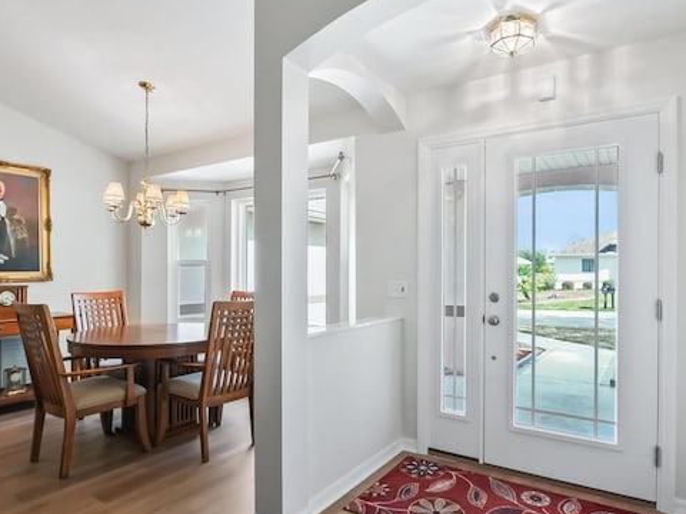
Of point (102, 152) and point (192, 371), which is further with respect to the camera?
point (102, 152)

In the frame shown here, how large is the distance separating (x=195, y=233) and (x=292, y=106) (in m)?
3.70

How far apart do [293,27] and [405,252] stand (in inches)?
63.6

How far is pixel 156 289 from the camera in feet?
17.6

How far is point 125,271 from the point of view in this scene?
5.44 m

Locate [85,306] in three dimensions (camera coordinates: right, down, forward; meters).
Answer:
(-2.25, 0.43, 4.08)

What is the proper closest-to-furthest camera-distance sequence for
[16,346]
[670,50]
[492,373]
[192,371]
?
[670,50] < [492,373] < [192,371] < [16,346]

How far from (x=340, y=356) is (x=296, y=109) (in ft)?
4.35

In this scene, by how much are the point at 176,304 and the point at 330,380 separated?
358cm

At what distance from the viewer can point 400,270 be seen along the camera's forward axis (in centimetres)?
317

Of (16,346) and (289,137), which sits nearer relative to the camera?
(289,137)

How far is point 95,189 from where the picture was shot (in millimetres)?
5110

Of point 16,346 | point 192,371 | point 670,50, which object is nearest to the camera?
point 670,50

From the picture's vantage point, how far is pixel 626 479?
240 centimetres

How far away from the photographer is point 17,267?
14.6ft

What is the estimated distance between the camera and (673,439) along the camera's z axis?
2.25 meters

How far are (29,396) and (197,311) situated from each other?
6.03 feet

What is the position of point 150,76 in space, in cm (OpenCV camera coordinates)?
(-147, -138, 356)

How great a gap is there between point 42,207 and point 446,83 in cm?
406

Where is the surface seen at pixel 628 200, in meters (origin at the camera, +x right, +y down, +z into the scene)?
(1.53, -0.30, 2.39)

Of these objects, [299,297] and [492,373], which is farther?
[492,373]

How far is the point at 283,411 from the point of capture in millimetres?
2095

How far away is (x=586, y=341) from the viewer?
252 centimetres
